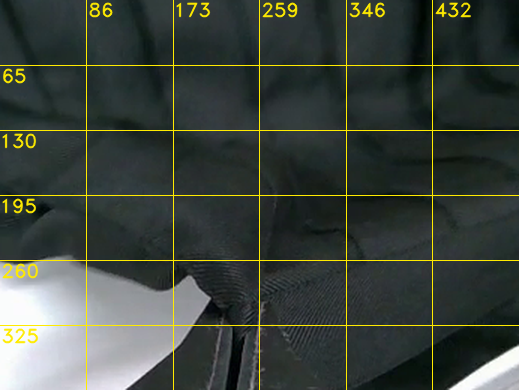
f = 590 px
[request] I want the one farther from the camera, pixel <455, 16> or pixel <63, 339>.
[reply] pixel <455, 16>
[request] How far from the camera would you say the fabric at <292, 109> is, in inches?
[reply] 10.4
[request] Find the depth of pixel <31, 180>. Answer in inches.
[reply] 8.3
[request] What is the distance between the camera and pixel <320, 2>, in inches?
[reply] 10.2
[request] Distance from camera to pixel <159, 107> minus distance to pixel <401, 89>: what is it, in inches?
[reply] -2.1
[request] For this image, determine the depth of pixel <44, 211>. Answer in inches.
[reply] 8.4
